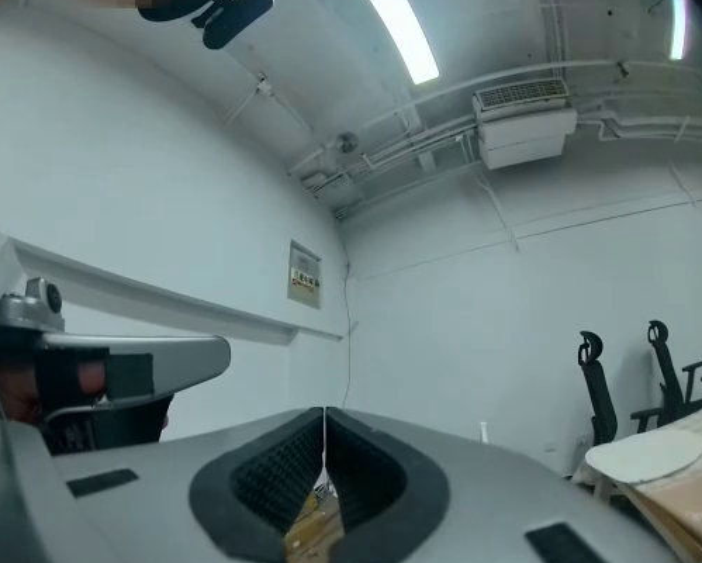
Straight-line distance, the point at (x=425, y=211) to the point at (x=170, y=387)? I need it in feet.
7.7 ft

What's the camera's distance to the point at (x=386, y=251)? I need it in feet.
7.3 ft

Tell me which of the point at (x=338, y=353) and the point at (x=248, y=331) is more distant from the lens.
The point at (x=338, y=353)

For this image, determine the depth of the point at (x=425, y=211). I need it in feet.
7.0 ft

Would the point at (x=351, y=359) be more than 20 ft from the camera in this shot? Yes or no?
No

How far away from the viewer does the point at (x=455, y=192) sit? I need it in feet.
6.7 ft

